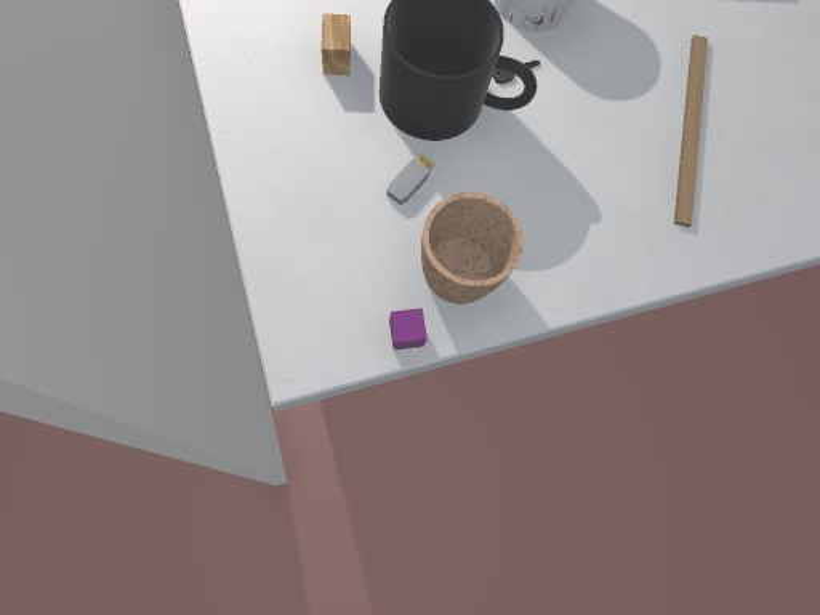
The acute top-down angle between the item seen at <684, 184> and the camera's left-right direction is 78 degrees.
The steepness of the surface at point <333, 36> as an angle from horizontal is 0 degrees.
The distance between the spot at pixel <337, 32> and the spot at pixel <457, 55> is 11 cm.
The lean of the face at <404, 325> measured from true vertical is 90 degrees.
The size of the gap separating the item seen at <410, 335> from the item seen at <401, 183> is 9 cm.
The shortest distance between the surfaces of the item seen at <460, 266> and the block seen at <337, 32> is 16 cm.
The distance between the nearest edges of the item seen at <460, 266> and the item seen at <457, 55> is 8 cm.
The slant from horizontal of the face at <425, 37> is 90 degrees.
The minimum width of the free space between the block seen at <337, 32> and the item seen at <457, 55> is 3 cm.
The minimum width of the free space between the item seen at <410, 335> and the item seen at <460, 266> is 2 cm.
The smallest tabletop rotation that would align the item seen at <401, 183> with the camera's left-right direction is 52 degrees.
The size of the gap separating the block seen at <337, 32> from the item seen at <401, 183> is 10 cm.
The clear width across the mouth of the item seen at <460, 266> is 6 cm.
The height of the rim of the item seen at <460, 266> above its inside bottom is 6 cm.
